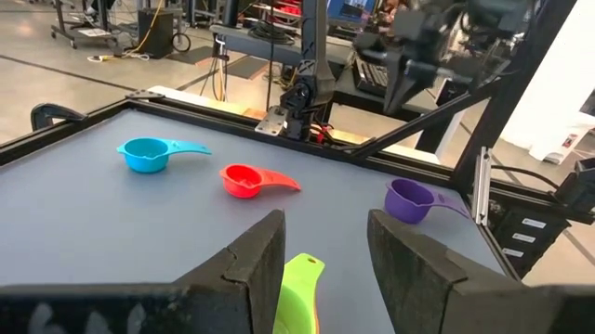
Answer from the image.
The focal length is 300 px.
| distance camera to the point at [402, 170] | 61.8 centimetres |
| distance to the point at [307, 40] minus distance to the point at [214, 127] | -8.4 centimetres |
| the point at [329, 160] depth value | 61.8 centimetres |
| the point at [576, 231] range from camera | 224.4 centimetres |
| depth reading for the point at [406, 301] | 7.5 centimetres |
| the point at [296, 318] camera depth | 26.1 centimetres |
